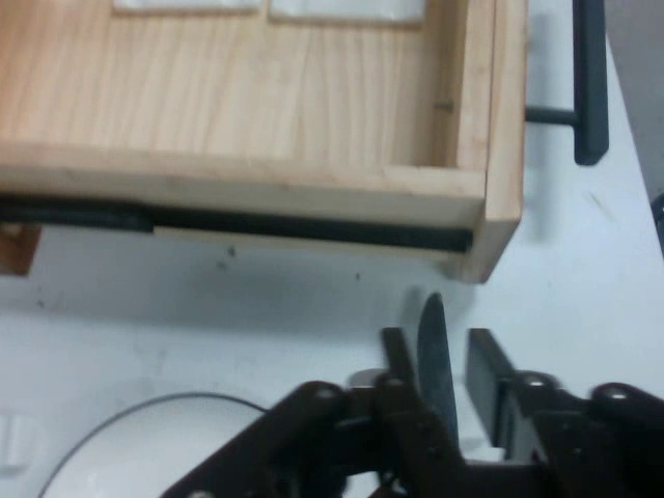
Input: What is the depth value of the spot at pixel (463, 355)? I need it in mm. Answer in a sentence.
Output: The camera sees the spot at pixel (463, 355) at a depth of 368 millimetres.
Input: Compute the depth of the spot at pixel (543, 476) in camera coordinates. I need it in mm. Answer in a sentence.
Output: In camera coordinates, the spot at pixel (543, 476) has a depth of 103 millimetres.
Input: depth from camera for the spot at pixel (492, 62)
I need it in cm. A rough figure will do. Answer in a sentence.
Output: The spot at pixel (492, 62) lies at roughly 31 centimetres from the camera.
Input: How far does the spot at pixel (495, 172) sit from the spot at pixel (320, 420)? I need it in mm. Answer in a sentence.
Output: The distance from the spot at pixel (320, 420) to the spot at pixel (495, 172) is 195 millimetres.
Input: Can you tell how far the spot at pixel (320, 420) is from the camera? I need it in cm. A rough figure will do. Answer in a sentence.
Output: In camera coordinates, the spot at pixel (320, 420) has a depth of 12 centimetres.
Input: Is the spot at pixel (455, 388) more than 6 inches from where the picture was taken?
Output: yes
